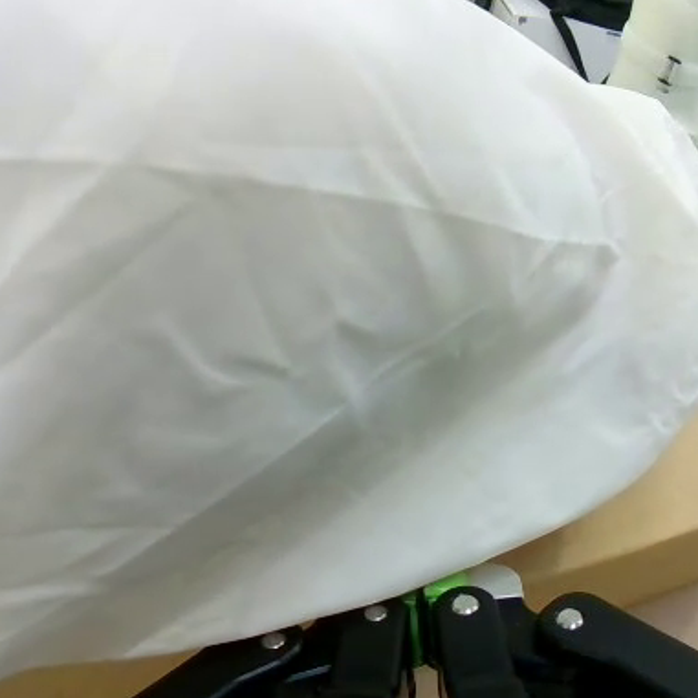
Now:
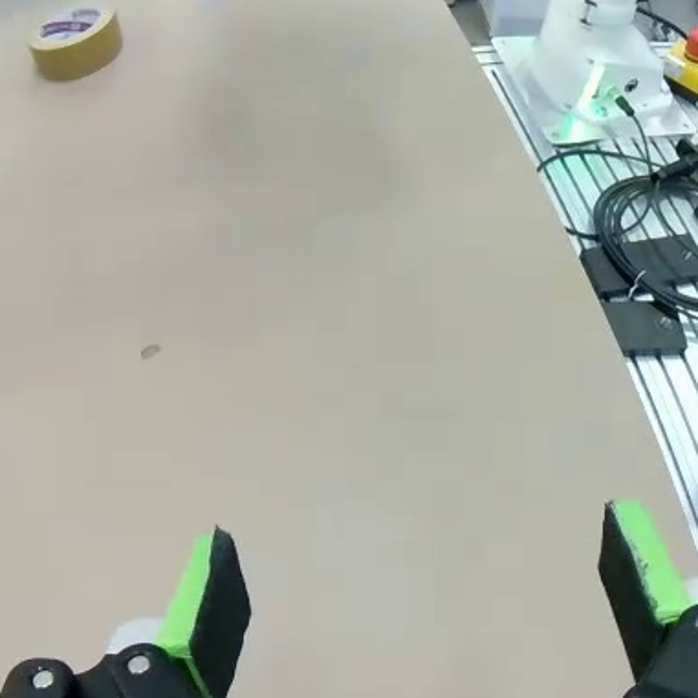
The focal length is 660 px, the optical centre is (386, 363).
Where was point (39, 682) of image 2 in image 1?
on the gripper
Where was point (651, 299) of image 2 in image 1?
out of view
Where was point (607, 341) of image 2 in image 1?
out of view
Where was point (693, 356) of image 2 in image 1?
out of view
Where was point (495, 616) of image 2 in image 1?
out of view
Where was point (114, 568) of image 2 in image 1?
out of view
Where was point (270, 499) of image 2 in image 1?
hidden
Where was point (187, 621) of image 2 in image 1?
on the gripper
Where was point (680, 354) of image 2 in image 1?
out of view
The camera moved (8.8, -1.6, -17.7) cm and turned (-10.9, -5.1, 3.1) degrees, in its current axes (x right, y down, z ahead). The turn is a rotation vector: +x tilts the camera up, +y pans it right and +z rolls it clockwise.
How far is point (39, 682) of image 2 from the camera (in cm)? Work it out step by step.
Same point in image 1: it moves with the camera, so can't triangulate
Estimated depth: about 8.7 cm
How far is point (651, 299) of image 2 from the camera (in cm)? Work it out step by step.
Same point in image 1: out of view, so can't triangulate
Estimated depth: about 67.4 cm
